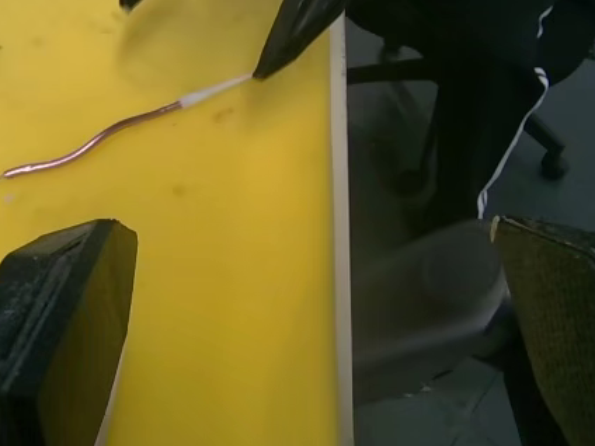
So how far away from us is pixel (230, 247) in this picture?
20.3 cm
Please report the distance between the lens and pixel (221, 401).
16.9 cm
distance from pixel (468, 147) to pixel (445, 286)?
65.6 cm
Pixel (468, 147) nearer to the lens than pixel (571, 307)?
no
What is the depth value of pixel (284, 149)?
23.8 cm
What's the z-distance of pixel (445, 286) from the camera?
37.2 cm
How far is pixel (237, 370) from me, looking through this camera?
17.6 cm
